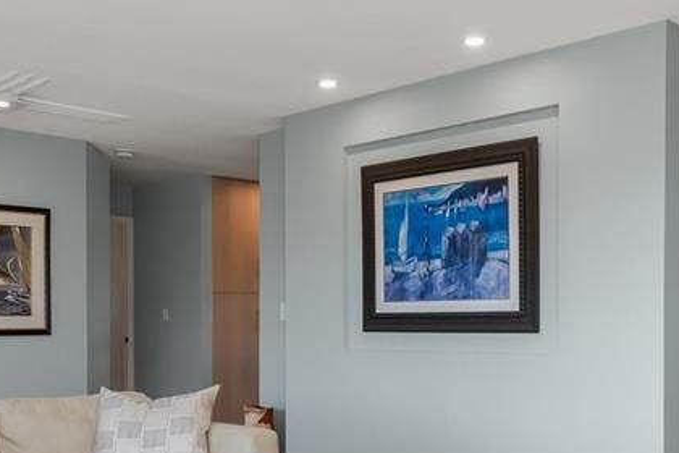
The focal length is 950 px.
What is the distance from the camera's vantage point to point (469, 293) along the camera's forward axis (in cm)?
492

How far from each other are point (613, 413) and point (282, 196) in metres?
3.07

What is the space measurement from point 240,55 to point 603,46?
1.74m

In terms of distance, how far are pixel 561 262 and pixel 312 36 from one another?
159 centimetres

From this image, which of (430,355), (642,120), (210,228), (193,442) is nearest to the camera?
(193,442)

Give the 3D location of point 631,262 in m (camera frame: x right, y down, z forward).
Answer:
(1.33, 0.17, 4.28)

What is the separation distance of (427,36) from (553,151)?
838mm

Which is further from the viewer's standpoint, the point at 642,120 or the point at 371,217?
the point at 371,217

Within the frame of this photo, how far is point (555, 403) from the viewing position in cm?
452

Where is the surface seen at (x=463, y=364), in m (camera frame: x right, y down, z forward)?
(0.66, 0.74, 4.97)

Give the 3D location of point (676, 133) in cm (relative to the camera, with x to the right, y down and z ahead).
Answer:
(152, -41, 429)

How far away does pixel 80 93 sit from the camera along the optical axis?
556cm

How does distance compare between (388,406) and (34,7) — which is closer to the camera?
(34,7)

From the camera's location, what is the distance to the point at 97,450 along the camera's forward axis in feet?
11.5

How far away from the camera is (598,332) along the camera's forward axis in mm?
4375

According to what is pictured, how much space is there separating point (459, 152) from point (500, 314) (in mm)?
891

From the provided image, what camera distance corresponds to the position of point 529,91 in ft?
15.6

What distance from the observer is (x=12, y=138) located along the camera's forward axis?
654 centimetres

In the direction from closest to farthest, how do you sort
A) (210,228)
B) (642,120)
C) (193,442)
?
(193,442) < (642,120) < (210,228)

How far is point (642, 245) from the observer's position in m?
4.24

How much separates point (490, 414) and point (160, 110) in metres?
2.80

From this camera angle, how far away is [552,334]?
4566 millimetres

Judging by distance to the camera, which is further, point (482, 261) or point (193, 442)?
point (482, 261)
